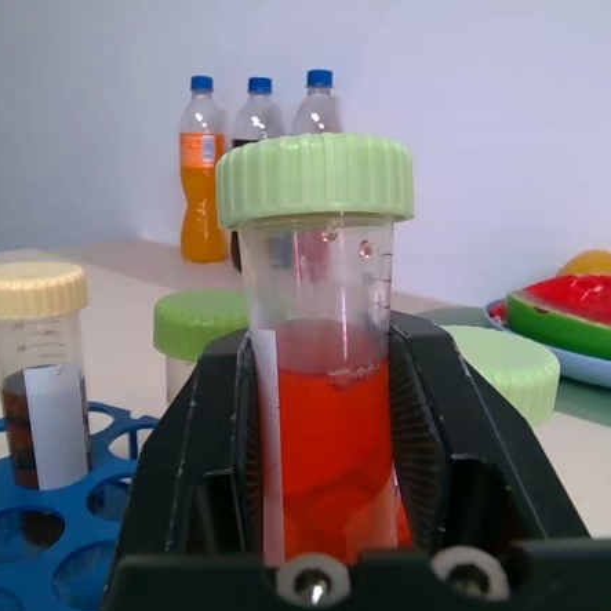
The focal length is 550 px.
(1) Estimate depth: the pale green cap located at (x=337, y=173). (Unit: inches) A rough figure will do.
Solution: 3 inches
